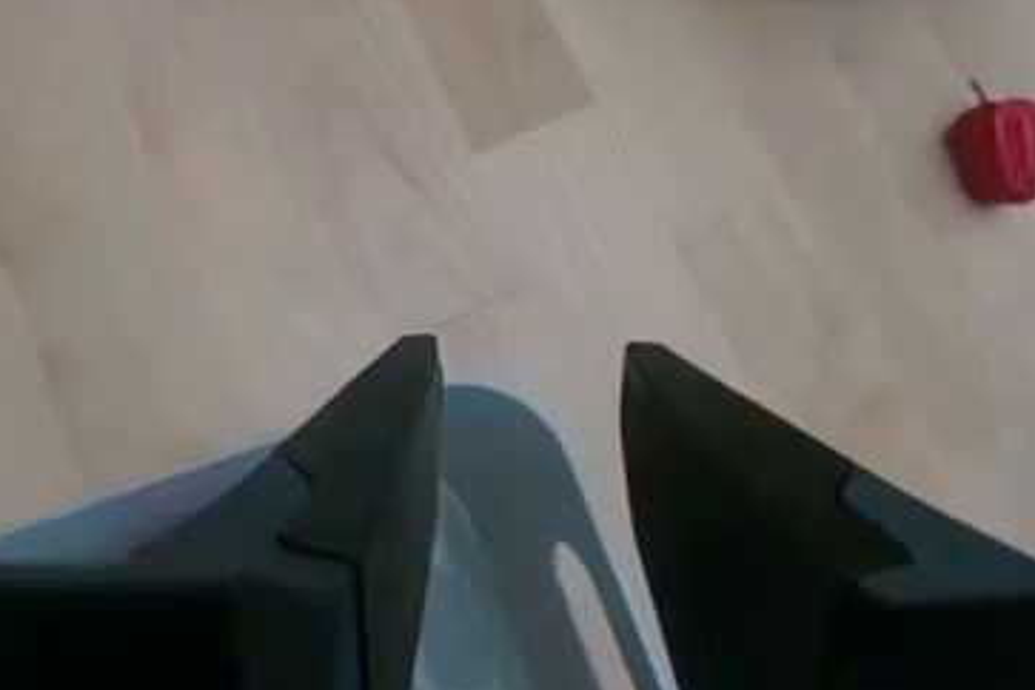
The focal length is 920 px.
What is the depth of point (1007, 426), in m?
0.30
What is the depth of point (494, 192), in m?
0.29
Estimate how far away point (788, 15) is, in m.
0.34
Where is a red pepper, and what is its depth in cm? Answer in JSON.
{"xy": [996, 138], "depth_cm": 31.8}
